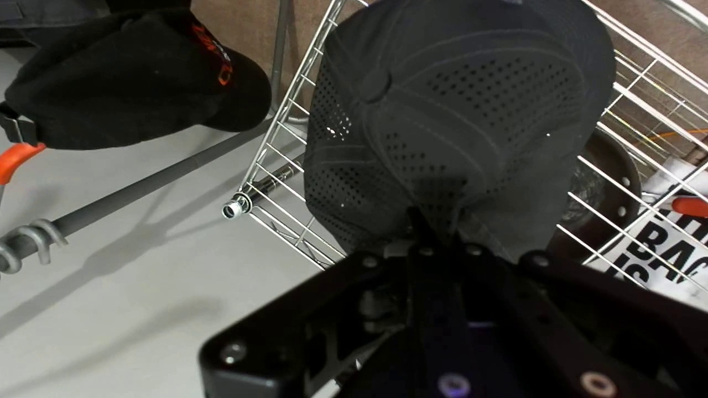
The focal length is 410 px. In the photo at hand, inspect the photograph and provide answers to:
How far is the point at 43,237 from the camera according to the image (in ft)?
1.81

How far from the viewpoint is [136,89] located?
0.37m

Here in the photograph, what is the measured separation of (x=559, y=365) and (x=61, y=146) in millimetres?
411

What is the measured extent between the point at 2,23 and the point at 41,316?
421 millimetres

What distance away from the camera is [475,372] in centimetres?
7.4

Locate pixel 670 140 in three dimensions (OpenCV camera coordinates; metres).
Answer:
(0.460, -0.087, 0.595)

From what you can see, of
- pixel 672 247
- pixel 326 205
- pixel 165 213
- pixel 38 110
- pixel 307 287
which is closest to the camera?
pixel 307 287

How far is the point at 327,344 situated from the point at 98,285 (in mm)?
742

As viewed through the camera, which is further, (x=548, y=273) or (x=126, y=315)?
(x=126, y=315)

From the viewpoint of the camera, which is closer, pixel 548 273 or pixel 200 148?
pixel 548 273

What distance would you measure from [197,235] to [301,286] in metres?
0.83

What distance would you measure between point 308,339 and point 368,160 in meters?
0.08

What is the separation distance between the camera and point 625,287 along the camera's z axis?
111 millimetres

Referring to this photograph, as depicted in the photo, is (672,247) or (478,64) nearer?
(478,64)

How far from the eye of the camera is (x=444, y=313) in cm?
9.4

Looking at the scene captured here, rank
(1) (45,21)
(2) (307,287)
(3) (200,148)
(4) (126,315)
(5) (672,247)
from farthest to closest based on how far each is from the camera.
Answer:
(3) (200,148)
(4) (126,315)
(5) (672,247)
(1) (45,21)
(2) (307,287)

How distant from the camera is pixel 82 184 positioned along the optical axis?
0.88 metres

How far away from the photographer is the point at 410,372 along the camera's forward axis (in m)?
0.08

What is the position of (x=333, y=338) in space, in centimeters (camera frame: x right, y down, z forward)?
(-0.6, 3.8, 11.0)

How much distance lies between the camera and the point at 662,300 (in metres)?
0.10

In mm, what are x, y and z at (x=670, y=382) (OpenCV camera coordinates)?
(70, 41, 91)

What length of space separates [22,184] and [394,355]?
100.0 cm

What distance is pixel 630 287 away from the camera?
0.11 meters
